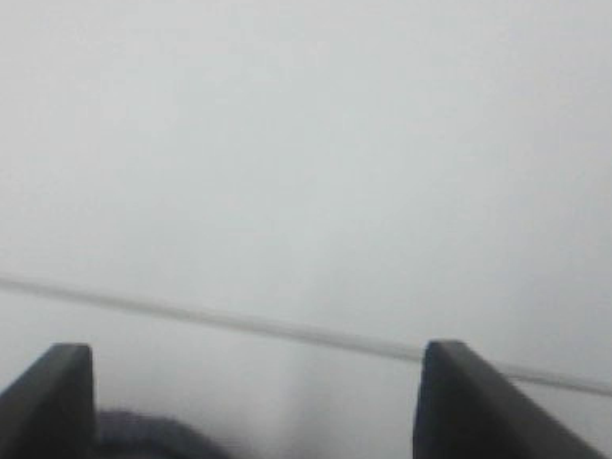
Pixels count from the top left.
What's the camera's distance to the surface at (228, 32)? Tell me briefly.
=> The distance between the lens and the surface at (228, 32) is 27.4 cm.
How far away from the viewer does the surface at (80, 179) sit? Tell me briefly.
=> In camera coordinates, the surface at (80, 179) has a depth of 25.2 cm.
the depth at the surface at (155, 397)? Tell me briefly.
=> From the viewpoint of this photo, the surface at (155, 397) is 21.6 cm away.
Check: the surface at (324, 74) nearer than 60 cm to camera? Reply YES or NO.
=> YES
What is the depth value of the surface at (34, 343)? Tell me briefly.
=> Seen from the camera, the surface at (34, 343) lies at a depth of 22.8 cm.
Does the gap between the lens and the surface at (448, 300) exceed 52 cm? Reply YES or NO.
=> NO
